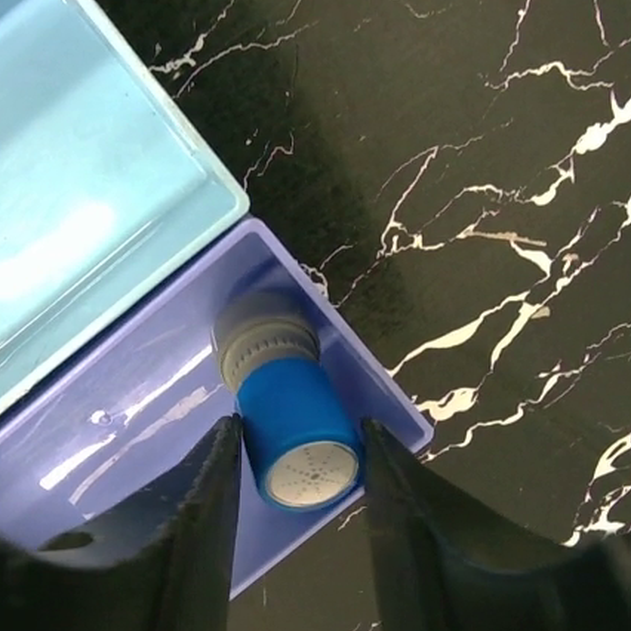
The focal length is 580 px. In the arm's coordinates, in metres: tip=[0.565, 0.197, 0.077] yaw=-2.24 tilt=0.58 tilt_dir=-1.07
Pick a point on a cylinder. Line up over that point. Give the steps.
Cylinder: at (286, 414)
Where the gripper would land: (296, 406)
Gap right in the picture ≈ -0.007 m
Gap up in the picture ≈ 0.009 m
Picture right, in the arm's axes = (cos(yaw), sin(yaw)) = (cos(-2.24), sin(-2.24)) = (-0.620, -0.784)
Picture up, in the arm's axes = (-sin(yaw), cos(yaw)) = (0.784, -0.620)
Move = gap right × picture right + gap up × picture up = -0.007 × (-0.620, -0.784) + 0.009 × (0.784, -0.620) = (0.011, 0.000) m
New position = tip + move = (0.565, 0.197) + (0.011, 0.000) = (0.576, 0.197) m
Distance to move = √(0.011² + 0.000²) = 0.011 m
Lined up already (within 0.02 m)? 0.011 < 0.02, so yes
